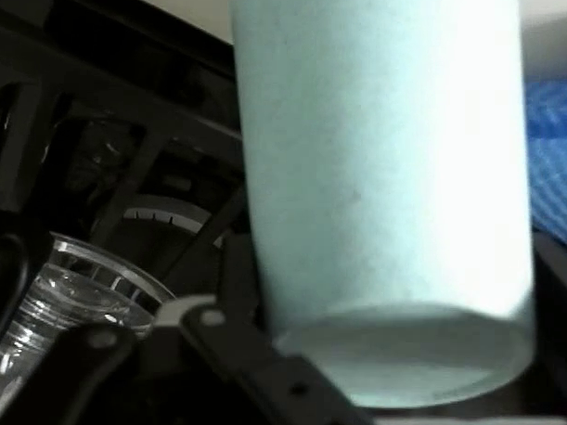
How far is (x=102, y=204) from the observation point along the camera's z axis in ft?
1.337

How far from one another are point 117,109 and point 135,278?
0.127 meters

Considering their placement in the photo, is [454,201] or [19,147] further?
[19,147]

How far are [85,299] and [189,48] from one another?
0.645 ft

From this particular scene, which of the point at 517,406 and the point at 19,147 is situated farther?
the point at 517,406

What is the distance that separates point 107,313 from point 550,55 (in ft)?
0.991

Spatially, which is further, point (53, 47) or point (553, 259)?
point (53, 47)

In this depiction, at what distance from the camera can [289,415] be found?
8.9cm

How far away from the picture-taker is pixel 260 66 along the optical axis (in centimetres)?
15.7

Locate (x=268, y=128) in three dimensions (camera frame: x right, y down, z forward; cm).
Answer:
(-0.3, -1.9, 15.3)

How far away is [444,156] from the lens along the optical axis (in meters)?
0.140

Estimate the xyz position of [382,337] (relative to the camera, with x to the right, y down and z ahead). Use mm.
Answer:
(20, 26, 143)

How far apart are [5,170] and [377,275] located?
29.9 centimetres

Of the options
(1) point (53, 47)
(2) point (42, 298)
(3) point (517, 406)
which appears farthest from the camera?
(2) point (42, 298)

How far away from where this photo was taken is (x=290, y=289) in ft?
0.467

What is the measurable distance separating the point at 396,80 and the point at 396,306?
0.047 meters

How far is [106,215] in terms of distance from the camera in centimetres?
40.4

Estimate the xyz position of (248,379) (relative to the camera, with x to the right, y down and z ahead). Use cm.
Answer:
(-0.5, 2.4, 9.7)

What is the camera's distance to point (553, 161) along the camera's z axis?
0.992 feet

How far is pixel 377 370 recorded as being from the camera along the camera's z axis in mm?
155

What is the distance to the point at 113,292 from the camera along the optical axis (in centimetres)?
41.7

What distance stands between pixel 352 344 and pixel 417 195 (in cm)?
3.5

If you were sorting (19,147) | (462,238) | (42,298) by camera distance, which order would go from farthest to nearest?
(42,298)
(19,147)
(462,238)
